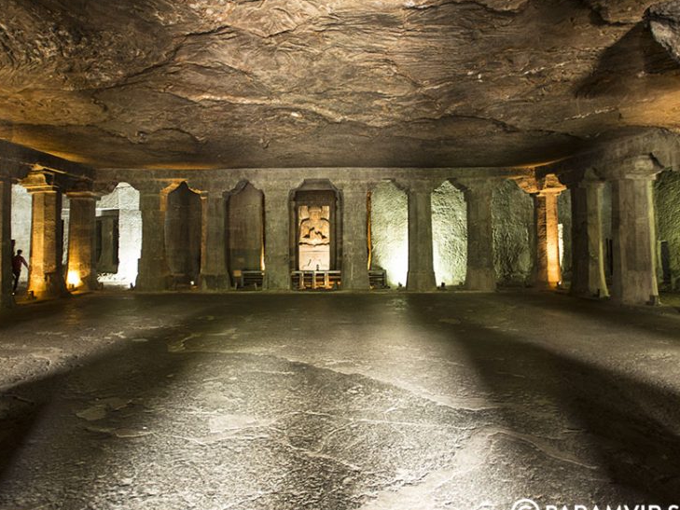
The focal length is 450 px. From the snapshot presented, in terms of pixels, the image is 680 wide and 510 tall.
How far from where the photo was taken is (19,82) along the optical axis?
544cm

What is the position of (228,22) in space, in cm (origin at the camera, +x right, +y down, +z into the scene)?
(-108, -223, 417)

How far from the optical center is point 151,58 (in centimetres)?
488

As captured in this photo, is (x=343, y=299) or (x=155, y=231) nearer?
(x=343, y=299)

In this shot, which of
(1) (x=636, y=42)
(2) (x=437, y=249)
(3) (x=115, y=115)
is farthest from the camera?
(2) (x=437, y=249)

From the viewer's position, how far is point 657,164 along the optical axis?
8789 millimetres

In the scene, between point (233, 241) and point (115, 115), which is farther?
point (233, 241)

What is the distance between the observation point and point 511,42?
4.69 m

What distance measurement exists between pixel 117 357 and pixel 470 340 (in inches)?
167

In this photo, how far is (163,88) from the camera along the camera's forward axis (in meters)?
5.85

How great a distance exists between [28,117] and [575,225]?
38.4ft

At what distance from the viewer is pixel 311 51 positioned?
491cm

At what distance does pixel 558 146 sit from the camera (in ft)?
32.2

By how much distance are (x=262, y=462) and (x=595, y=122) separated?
25.7 ft

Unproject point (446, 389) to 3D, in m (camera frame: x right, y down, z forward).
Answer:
(0.89, 1.12, 3.90)

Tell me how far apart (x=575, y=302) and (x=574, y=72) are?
6119 millimetres

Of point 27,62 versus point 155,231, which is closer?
point 27,62

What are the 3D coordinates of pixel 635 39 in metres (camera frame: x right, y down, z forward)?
(3.02, -2.22, 4.63)

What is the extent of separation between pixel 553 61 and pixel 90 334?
6964 millimetres

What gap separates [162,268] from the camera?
1266cm

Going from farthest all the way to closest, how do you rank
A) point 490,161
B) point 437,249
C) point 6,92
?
point 437,249 → point 490,161 → point 6,92

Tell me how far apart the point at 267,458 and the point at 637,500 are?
1919mm

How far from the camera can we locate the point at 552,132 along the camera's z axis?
850cm
